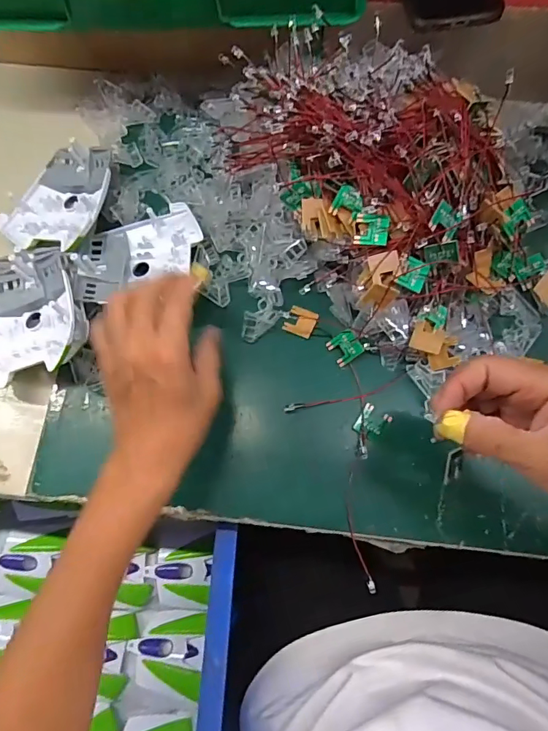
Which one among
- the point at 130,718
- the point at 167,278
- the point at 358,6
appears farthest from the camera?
the point at 130,718

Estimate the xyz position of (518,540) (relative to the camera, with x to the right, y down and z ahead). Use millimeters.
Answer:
(189, 135, 360)

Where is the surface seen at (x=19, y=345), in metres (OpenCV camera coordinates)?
(-0.207, -0.016, 0.381)

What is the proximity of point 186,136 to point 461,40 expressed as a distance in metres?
0.272

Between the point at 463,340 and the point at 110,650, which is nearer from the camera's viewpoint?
the point at 463,340

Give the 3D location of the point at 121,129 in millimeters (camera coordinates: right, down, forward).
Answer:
(-154, -238, 471)

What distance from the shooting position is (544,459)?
9.70 inches

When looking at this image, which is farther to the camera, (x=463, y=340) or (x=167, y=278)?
(x=463, y=340)

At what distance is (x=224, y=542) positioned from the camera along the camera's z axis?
1.334 ft

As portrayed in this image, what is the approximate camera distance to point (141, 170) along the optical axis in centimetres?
45.5

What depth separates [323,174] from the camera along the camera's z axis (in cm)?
37.9

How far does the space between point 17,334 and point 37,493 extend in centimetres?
13.3

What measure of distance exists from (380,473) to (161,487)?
0.176 m

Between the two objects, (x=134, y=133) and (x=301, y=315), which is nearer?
(x=301, y=315)

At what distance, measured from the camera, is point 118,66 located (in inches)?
18.79

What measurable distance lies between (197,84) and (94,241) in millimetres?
203

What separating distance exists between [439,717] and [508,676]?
0.076 m

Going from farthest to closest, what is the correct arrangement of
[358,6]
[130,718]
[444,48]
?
[130,718] → [444,48] → [358,6]

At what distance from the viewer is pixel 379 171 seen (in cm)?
36.5

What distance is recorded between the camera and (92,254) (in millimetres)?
422

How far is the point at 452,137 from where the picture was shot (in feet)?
1.189

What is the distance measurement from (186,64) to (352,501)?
0.450 meters

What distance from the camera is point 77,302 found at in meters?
0.401
